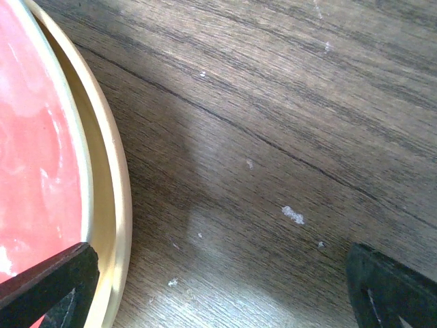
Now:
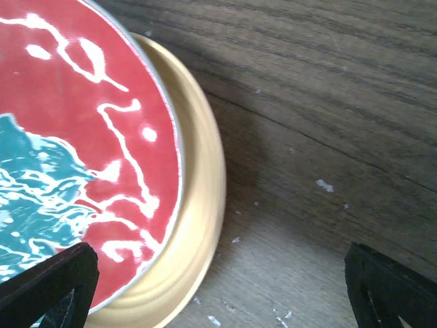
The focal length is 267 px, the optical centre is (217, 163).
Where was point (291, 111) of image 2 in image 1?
[250, 106]
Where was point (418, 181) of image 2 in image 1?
[418, 214]
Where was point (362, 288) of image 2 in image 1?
on the gripper
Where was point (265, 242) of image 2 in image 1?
[212, 286]
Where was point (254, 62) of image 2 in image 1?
[197, 29]
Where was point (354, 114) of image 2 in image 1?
[338, 115]
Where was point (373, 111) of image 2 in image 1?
[363, 111]
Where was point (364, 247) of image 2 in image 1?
on the gripper
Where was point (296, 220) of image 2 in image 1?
[253, 259]
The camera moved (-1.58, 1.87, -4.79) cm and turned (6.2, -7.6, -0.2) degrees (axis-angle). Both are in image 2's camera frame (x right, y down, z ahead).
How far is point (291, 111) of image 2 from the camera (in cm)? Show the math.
Match in image 1: (250, 106)
Lens distortion: small
With the camera's turn undone = (250, 106) rotated by (-6.2, 7.6, 0.2) degrees = (286, 135)
Disparity in y = 135 − 111 = 24 px
Pixels from centre = 135 − 163 = -28 px
Depth = (focal length × move down − pixels from centre × move ahead) / disparity = (267 × 1.87 − (-28) × (-4.79)) / 24 = (499.29 − 134.12) / 24 = 365.17 / 24 = 15.2 cm
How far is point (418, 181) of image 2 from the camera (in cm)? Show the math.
Match in image 1: (418, 214)
Lens distortion: small
With the camera's turn undone = (418, 214) rotated by (-6.2, 7.6, 0.2) degrees = (487, 254)
Disparity in y = 254 − 181 = 73 px
Pixels from centre = 254 − 163 = 91 px
Depth = (focal length × move down − pixels from centre × move ahead) / disparity = (267 × 1.87 − 91 × (-4.79)) / 73 = (499.29 − (-435.89)) / 73 = 935.18 / 73 = 12.8 cm
